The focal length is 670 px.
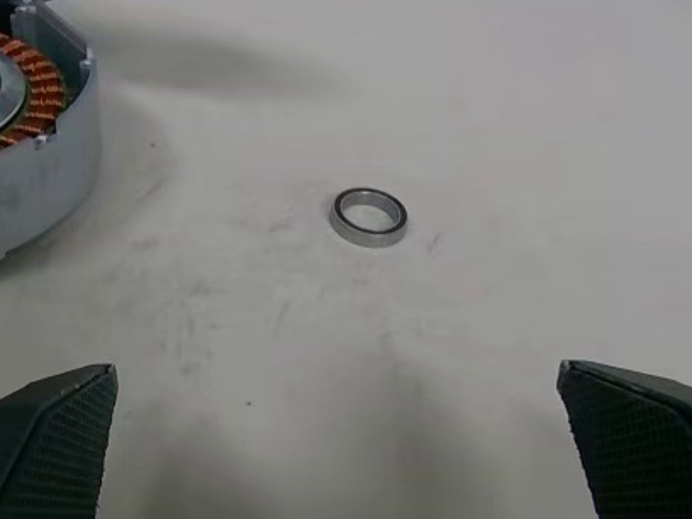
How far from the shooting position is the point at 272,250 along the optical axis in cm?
15.7

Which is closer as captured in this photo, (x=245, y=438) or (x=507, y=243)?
(x=245, y=438)

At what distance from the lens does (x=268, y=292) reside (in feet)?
0.49

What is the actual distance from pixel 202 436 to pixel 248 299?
3.6 centimetres

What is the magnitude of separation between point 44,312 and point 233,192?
0.06 meters

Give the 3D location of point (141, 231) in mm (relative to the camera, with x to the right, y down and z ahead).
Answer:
(-48, -7, 153)

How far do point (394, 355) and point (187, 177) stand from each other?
0.229ft

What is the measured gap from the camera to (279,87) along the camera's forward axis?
201 millimetres

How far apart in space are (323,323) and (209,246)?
3.3 cm

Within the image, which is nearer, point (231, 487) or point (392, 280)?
point (231, 487)

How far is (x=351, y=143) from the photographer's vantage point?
0.19 metres

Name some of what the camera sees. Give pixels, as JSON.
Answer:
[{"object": "ring", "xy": [368, 217]}]

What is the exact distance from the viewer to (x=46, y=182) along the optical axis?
0.14m

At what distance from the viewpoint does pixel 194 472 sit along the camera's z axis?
11.3 centimetres

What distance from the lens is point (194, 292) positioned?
14.4cm

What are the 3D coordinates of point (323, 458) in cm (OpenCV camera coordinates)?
(-0.4, 3.7, 12.0)

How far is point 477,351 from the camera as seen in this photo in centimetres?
14.6
